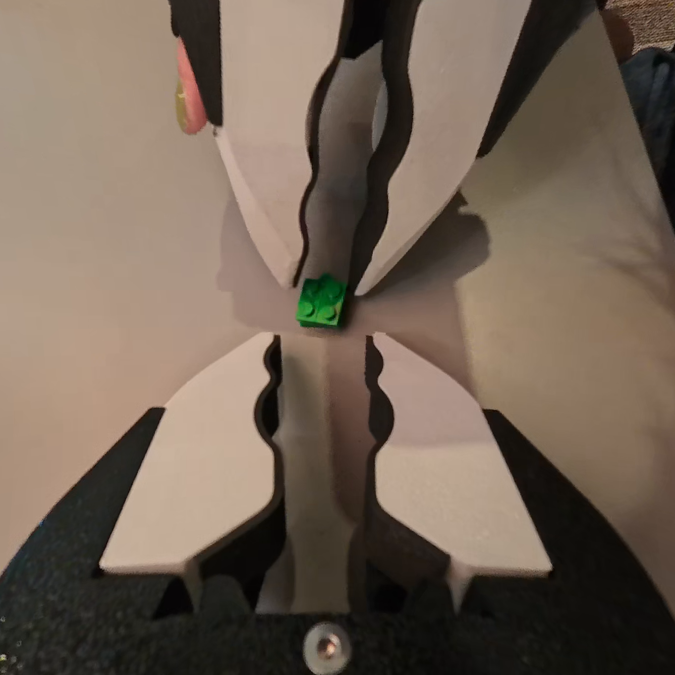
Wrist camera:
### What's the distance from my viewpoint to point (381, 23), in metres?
About 0.116 metres.

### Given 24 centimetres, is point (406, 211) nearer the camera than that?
Yes.

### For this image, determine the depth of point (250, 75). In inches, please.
Estimated at 3.8 inches.

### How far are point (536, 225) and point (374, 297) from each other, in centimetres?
The distance is about 6.6 centimetres.

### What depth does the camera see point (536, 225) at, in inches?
I'd say 6.2 inches.

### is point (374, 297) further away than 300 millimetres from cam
No.

